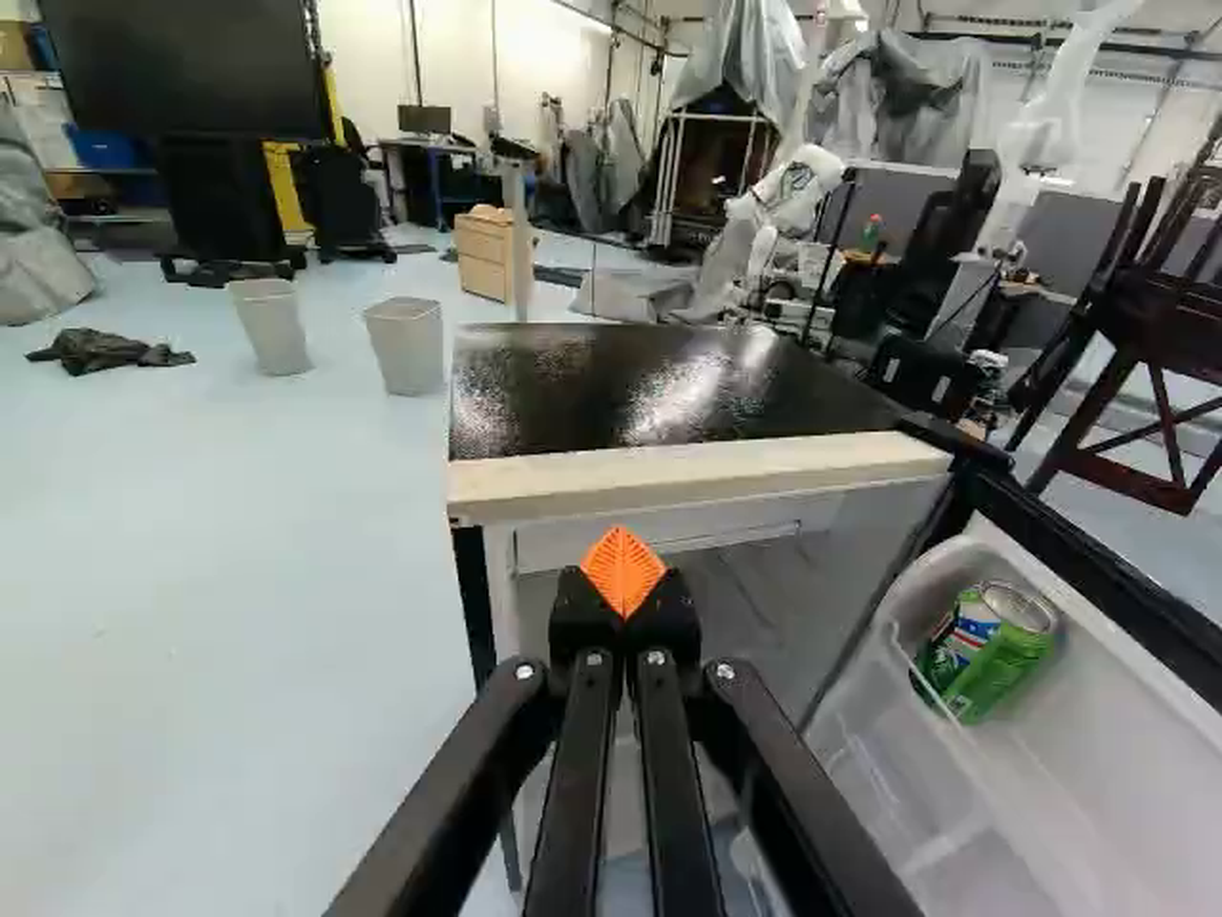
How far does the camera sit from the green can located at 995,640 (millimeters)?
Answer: Approx. 335 millimeters.
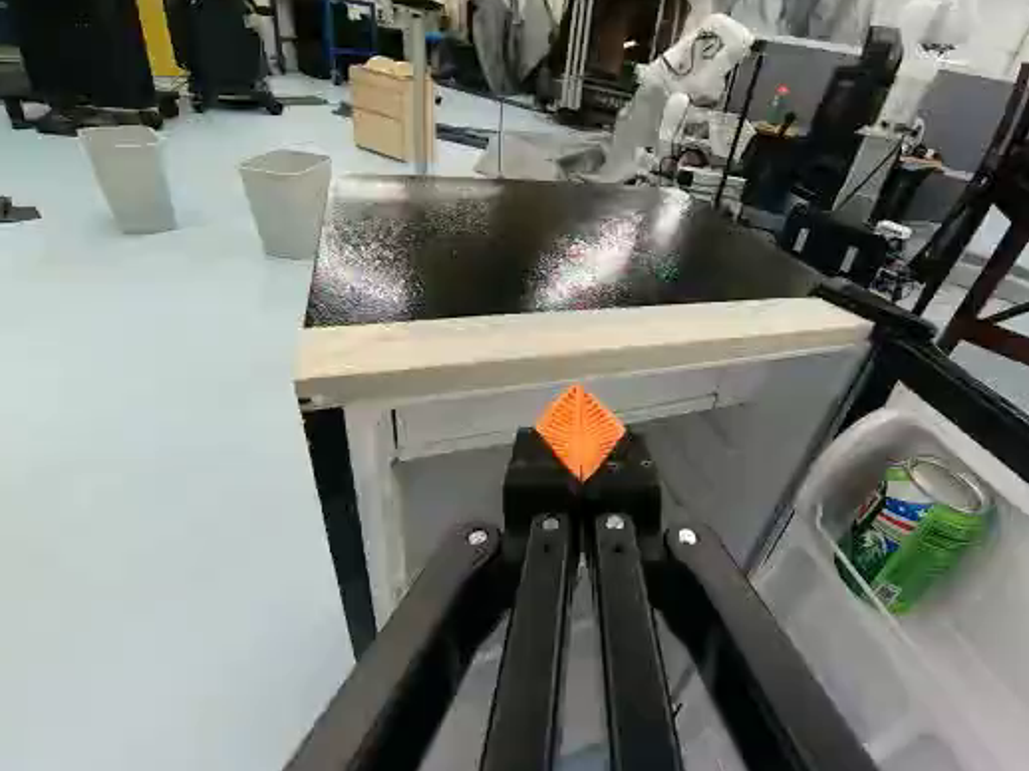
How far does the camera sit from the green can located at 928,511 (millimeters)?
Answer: Approx. 322 millimeters.
